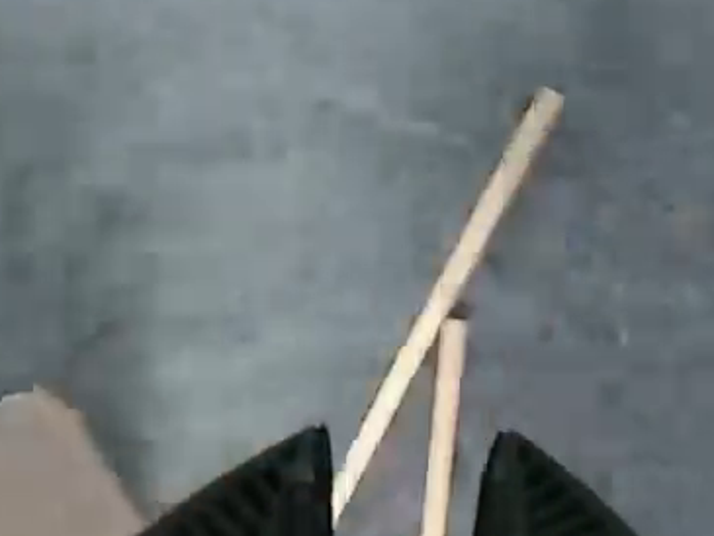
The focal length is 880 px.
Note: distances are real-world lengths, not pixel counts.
Estimate the distance that separates pixel (276, 24) and pixel (501, 474).
Answer: 15.3 centimetres.
Estimate the distance that separates pixel (452, 382) and pixel (169, 272).
Answer: 8.3 centimetres.
Estimate the distance that separates pixel (497, 257) and pixel (339, 272).
Answer: 4.1 centimetres.
Determine whether pixel (339, 272) is located at a distance greater than 40 centimetres from the camera. Return a boolean.
Answer: False
How far back from the lens is pixel (169, 272)?
Answer: 24.1 centimetres.
Depth reading at pixel (89, 67)?
Answer: 24.9 centimetres.
